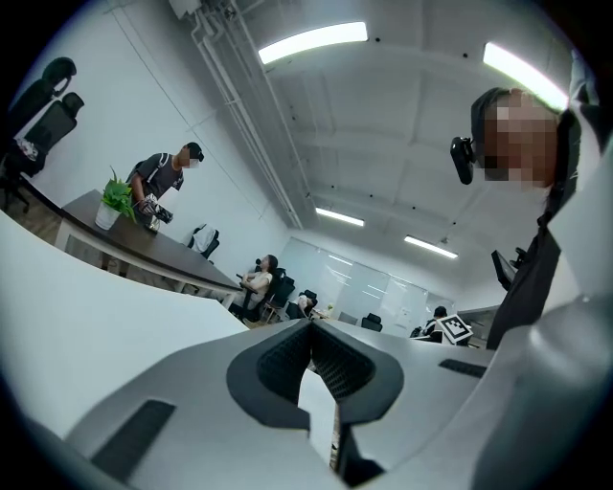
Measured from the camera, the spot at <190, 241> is 2.22 m away.
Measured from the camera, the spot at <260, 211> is 3.64 m away.
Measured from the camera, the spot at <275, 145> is 3.06 m away.
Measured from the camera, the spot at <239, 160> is 2.64 m away.
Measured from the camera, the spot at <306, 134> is 2.80 m away.
